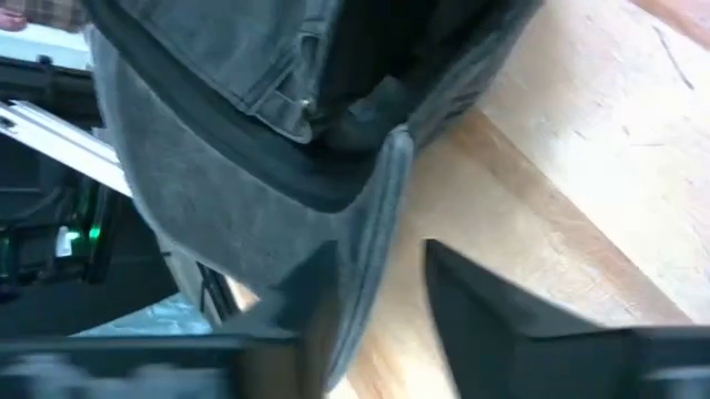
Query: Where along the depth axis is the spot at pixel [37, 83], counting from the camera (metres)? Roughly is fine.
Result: 0.25 metres
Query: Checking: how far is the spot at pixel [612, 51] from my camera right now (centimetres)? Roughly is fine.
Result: 9 centimetres
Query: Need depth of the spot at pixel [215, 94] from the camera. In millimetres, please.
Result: 167 millimetres
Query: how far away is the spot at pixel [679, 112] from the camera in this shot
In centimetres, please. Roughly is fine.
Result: 8 centimetres
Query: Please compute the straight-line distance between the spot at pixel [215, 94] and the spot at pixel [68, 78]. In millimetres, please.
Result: 181 millimetres
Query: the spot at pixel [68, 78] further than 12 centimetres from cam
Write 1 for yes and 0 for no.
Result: 1
